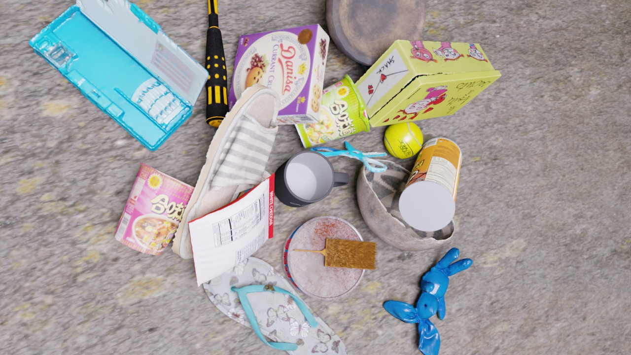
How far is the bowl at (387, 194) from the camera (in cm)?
72.9
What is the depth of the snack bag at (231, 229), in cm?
63.7
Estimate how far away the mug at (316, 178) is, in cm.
71.0
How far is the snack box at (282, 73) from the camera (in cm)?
69.9
